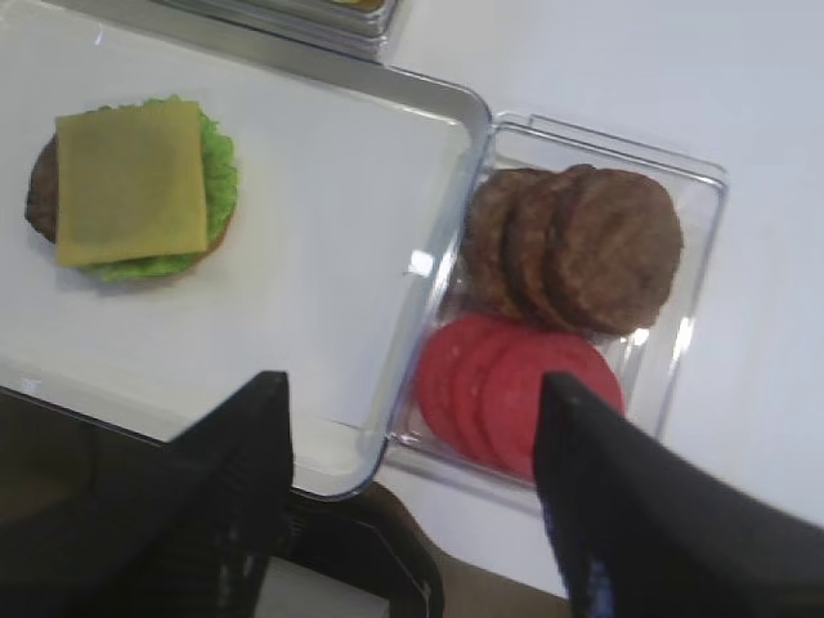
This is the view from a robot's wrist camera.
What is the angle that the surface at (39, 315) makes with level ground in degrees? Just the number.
1
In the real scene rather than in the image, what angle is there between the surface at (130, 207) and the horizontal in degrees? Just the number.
1
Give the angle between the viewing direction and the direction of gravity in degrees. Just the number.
10
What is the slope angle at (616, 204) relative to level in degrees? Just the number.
34
